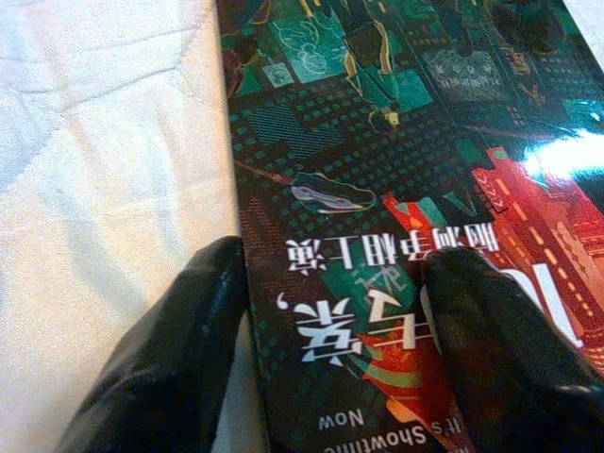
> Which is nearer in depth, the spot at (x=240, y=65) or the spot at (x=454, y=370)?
the spot at (x=454, y=370)
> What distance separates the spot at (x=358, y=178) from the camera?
0.116 metres
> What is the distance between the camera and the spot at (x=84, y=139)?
0.107 metres
